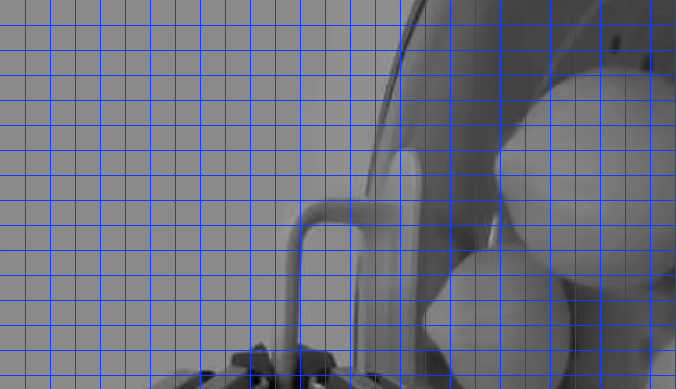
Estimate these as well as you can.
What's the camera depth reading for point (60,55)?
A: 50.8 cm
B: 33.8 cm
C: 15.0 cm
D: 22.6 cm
A
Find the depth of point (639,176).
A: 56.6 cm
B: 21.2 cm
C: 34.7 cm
B
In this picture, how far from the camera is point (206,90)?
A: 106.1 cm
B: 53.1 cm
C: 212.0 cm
B
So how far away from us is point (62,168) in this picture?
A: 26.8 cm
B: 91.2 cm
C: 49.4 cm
C
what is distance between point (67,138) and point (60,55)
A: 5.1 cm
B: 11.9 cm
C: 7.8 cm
C
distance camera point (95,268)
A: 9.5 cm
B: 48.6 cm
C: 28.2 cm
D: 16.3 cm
B
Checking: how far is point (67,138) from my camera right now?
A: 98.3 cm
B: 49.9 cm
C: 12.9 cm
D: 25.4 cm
B
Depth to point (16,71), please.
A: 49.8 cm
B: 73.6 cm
A
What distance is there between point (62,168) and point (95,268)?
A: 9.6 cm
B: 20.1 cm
A
